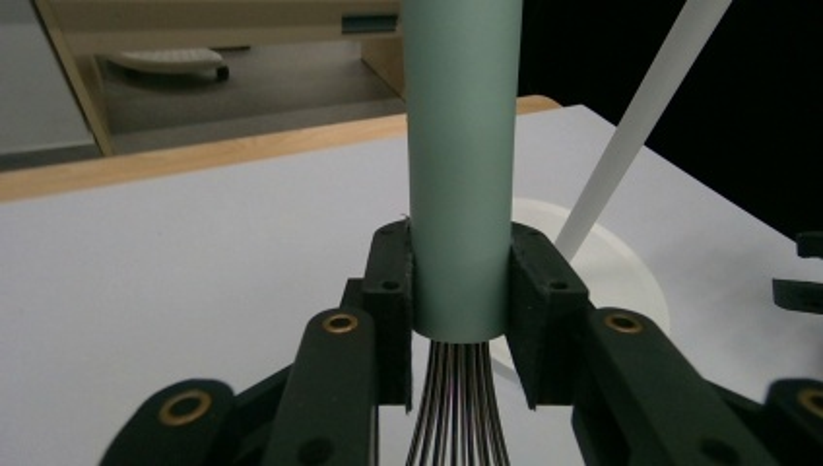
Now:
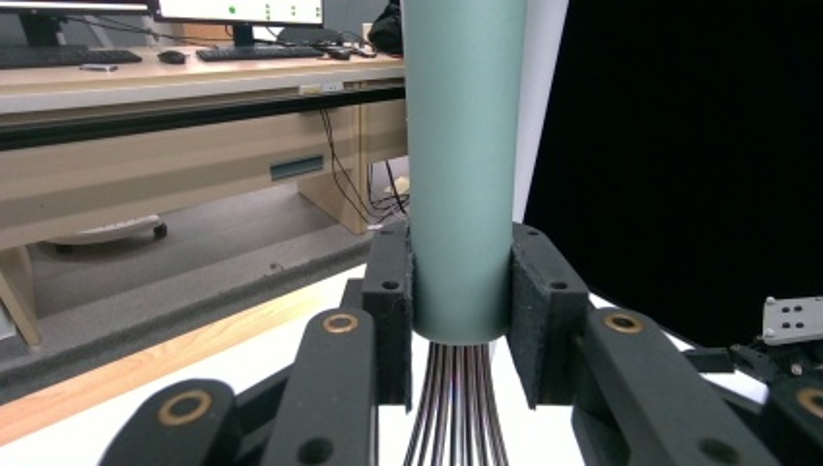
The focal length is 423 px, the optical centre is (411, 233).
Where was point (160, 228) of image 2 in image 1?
[222, 70]
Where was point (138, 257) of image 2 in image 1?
[201, 95]
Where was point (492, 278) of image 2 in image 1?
moved
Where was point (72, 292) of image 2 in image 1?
[140, 116]
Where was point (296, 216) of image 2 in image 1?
[355, 82]
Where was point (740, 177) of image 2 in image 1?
out of view
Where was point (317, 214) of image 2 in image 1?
[378, 84]
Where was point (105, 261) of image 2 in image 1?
[170, 93]
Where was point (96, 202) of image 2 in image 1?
[168, 22]
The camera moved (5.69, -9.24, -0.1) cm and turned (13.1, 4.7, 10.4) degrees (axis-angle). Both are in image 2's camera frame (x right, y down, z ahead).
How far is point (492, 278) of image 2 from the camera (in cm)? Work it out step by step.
Match in image 1: it moved, so can't triangulate
Estimated depth ~ 9.2 cm
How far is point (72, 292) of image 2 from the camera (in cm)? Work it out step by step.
Match in image 1: (140, 116)
Lens distortion: small
With the camera's turn undone = (140, 116) rotated by (-13.1, -4.7, -10.4) degrees = (87, 266)
Shift in y = 266 - 292 = -26 px
Pixels from centre = 266 - 233 = 33 px
Depth = (focal length * move down - pixels from centre * move ahead) / shift = (423 * (-9.24) - 33 * (-0.1)) / (-26) = (-3908.52 - (-3.3)) / (-26) = -3905.22 / (-26) = 150.2 cm
